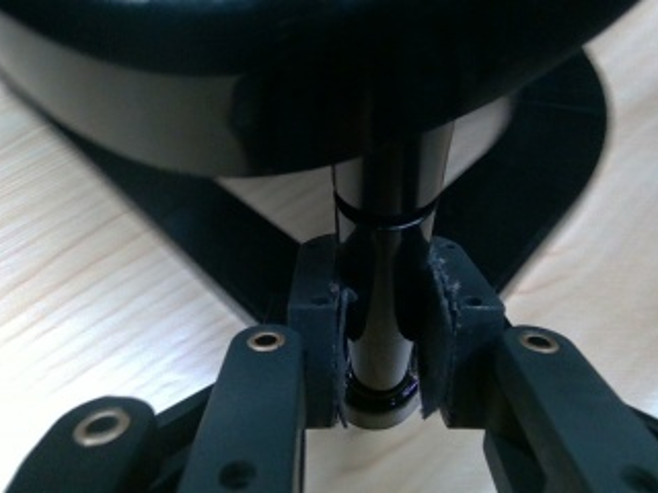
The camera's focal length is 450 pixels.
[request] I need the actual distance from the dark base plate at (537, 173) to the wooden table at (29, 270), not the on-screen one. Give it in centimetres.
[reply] 19.6 centimetres.
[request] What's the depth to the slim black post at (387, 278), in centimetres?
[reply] 8.1 centimetres.
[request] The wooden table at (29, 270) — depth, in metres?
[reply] 0.162 metres.
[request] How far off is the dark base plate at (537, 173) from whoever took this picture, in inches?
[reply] 7.0 inches.
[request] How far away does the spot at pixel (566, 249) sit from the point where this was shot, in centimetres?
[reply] 15.5 centimetres.
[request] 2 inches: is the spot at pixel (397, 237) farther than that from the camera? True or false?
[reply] True.
